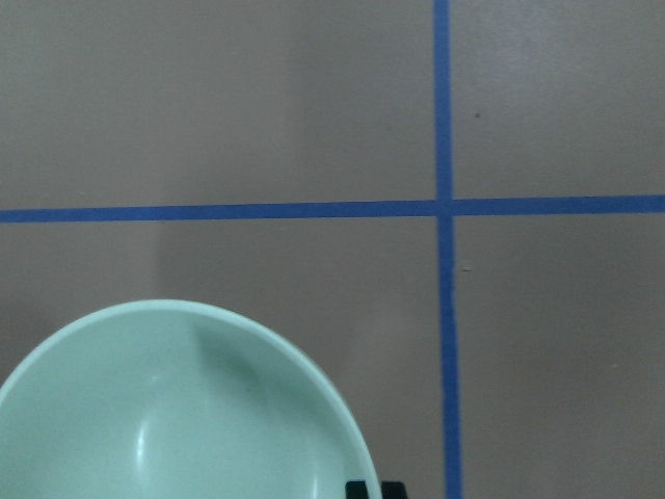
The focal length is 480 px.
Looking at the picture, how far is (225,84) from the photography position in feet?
1.14

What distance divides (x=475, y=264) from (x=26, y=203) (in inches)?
13.83

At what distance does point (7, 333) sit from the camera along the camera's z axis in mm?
387

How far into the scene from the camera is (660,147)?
0.921ft

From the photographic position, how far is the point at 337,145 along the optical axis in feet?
1.07

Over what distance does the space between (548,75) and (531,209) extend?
84 millimetres

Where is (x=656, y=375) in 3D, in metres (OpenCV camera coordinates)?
(0.188, 0.074, 0.277)

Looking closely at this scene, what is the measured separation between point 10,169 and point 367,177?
0.30m

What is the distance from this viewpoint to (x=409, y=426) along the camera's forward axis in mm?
308

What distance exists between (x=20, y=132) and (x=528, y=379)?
425 millimetres

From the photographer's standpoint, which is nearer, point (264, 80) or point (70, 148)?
point (264, 80)

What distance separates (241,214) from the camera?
0.34m

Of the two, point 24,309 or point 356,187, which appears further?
point 24,309

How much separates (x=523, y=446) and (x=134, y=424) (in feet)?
0.74

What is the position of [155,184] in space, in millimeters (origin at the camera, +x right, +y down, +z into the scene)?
(-133, -47, 358)

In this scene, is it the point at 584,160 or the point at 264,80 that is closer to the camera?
the point at 584,160

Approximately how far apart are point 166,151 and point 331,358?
194 millimetres

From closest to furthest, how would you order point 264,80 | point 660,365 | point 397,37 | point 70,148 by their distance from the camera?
1. point 660,365
2. point 397,37
3. point 264,80
4. point 70,148

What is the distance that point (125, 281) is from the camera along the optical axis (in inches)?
14.25

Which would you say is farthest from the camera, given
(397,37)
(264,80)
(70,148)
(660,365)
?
(70,148)

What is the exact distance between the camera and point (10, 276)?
38.9 cm

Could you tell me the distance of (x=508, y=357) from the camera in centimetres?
29.6

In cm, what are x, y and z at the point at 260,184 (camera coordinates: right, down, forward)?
(-5.1, -4.5, 33.8)
